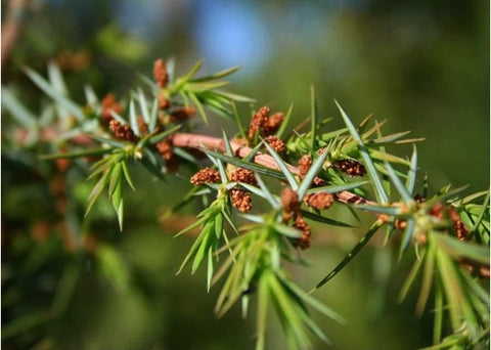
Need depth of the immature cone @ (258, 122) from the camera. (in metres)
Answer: About 0.12 m.
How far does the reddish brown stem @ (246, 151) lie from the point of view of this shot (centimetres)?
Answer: About 12 cm.
